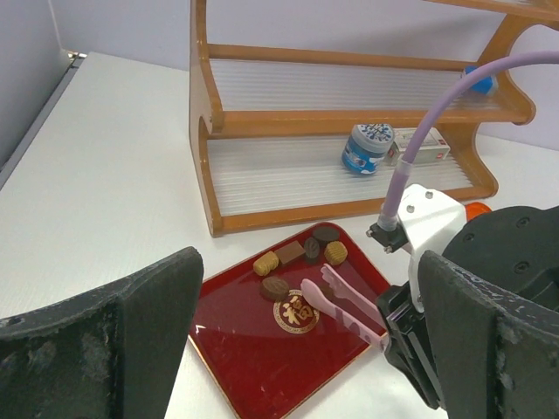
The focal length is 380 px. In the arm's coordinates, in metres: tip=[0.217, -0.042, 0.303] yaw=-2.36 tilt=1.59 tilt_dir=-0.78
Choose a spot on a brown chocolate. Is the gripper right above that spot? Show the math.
Brown chocolate: pixel (274, 287)
Where the gripper would land: (230, 416)
Offset right in the image: about 0.027 m
Offset up in the image: about 0.138 m
Image right, in the arm's axes = (cos(yaw), sin(yaw)) = (cos(-2.36), sin(-2.36)) = (-0.710, -0.704)
Image up, in the arm's axes = (-sin(yaw), cos(yaw)) = (0.704, -0.710)
Move = offset right * image right + offset up * image up = 0.027 * (-0.710, -0.704) + 0.138 * (0.704, -0.710) = (0.078, -0.117) m
Goal = tip + move = (0.217, -0.042) + (0.078, -0.117) = (0.295, -0.159) m
Distance to move = sqrt(0.078^2 + (-0.117)^2) = 0.141 m
Lined up (within 0.02 m)? 0.141 >= 0.02, so no
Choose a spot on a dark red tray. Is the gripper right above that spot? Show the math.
Dark red tray: pixel (272, 358)
Where the gripper would land: (230, 416)
Offset right in the image: about 0.034 m
Offset up in the image: about 0.060 m
Image right, in the arm's axes = (cos(yaw), sin(yaw)) = (cos(-2.36), sin(-2.36)) = (-0.710, -0.704)
Image up, in the arm's axes = (-sin(yaw), cos(yaw)) = (0.704, -0.710)
Move = offset right * image right + offset up * image up = 0.034 * (-0.710, -0.704) + 0.060 * (0.704, -0.710) = (0.018, -0.067) m
Goal = tip + move = (0.217, -0.042) + (0.018, -0.067) = (0.235, -0.109) m
Distance to move = sqrt(0.018^2 + (-0.067)^2) = 0.069 m
Lined up (within 0.02 m)? 0.069 >= 0.02, so no
